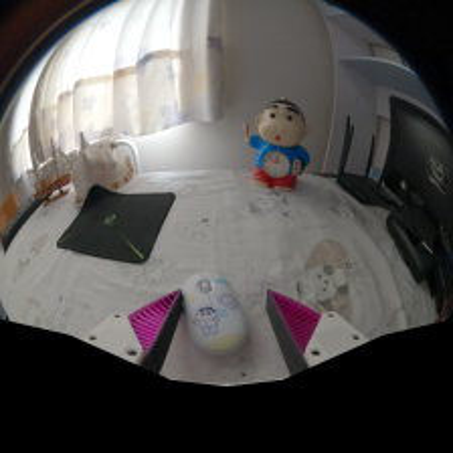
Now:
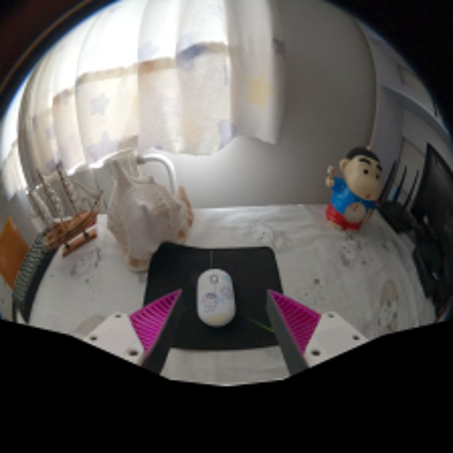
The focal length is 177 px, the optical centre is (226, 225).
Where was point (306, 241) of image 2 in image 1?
[214, 192]
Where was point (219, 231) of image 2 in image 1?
[142, 185]
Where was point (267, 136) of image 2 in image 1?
[207, 116]
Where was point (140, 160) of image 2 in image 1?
[113, 145]
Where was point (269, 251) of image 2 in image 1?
[172, 196]
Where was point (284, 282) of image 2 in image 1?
[169, 216]
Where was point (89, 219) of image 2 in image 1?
[64, 178]
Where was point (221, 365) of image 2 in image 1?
[86, 267]
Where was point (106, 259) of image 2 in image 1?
[66, 203]
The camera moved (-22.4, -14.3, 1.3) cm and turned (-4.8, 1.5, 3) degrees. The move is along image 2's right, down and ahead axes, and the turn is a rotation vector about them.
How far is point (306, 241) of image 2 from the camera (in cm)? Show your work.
Same point in image 1: (214, 192)
Lens distortion: too large to triangulate
Estimated depth ≈ 37.4 cm
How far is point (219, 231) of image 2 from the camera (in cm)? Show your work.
Same point in image 1: (142, 185)
Lens distortion: too large to triangulate
Estimated depth ≈ 39.7 cm
